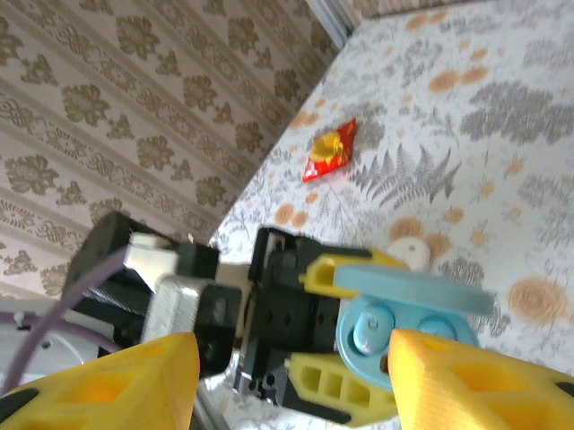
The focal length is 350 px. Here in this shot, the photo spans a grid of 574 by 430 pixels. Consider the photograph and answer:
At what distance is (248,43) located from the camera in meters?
0.69

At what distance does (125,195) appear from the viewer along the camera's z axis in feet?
2.11

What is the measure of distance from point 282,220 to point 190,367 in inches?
18.96

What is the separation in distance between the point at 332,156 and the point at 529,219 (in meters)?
0.28

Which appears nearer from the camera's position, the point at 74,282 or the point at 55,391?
the point at 55,391

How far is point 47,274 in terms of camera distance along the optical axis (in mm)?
606

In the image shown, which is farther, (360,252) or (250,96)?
(250,96)

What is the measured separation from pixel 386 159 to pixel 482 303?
39.5 cm

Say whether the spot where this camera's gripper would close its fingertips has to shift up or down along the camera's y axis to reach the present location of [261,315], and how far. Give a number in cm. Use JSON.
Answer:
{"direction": "down", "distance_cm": 1.9}

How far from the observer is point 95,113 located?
578mm

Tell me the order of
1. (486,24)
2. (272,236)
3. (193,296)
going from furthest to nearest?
(486,24) → (272,236) → (193,296)

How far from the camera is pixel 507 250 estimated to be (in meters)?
0.33

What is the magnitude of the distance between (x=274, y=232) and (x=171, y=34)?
0.55 metres

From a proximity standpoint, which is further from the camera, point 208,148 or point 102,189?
point 208,148

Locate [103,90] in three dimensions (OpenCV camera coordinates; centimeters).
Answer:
(-30.8, -20.7, 57.5)

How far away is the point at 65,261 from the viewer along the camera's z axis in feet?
2.02

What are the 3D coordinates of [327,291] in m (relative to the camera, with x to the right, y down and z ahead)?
(0.019, 0.039, 0.177)

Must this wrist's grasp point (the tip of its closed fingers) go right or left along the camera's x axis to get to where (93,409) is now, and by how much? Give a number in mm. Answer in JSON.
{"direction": "left", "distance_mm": 34}

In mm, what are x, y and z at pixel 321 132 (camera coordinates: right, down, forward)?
(56, -146, 619)

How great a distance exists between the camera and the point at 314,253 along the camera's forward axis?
185 mm

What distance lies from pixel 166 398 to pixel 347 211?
1.416 ft

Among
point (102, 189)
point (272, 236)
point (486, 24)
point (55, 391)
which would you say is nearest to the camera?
point (55, 391)

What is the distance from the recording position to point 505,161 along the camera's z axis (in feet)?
1.24

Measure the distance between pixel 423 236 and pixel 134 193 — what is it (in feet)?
1.68

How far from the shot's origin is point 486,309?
0.384 ft

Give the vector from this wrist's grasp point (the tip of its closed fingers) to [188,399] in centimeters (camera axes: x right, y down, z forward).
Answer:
(-2.6, 1.0, -0.8)

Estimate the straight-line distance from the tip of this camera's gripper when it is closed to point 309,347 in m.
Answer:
0.12
